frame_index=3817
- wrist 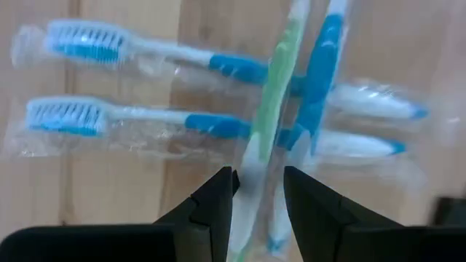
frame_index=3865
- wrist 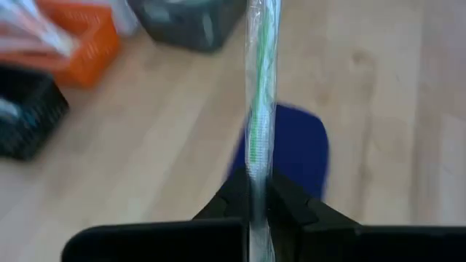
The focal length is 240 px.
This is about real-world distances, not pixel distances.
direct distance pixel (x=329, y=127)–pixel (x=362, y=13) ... 0.207 m
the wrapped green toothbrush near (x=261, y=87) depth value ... 0.093 m
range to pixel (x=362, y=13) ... 0.343 m
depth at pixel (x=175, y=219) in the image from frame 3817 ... 0.061 m
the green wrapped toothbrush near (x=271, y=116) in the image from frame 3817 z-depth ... 0.108 m
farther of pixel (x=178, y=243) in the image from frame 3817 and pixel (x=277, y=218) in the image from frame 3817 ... Pixel (x=277, y=218) in the image from frame 3817
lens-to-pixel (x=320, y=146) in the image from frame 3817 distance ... 0.117 m
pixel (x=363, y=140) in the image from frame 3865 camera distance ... 0.249 m
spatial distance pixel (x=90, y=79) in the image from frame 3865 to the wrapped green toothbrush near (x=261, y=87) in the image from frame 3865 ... 0.306 m
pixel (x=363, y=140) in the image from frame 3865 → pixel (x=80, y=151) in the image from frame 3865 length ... 0.318 m
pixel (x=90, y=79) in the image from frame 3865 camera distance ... 0.314 m
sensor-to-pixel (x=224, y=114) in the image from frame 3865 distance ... 0.281 m
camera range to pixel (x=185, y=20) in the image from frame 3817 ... 0.106 m
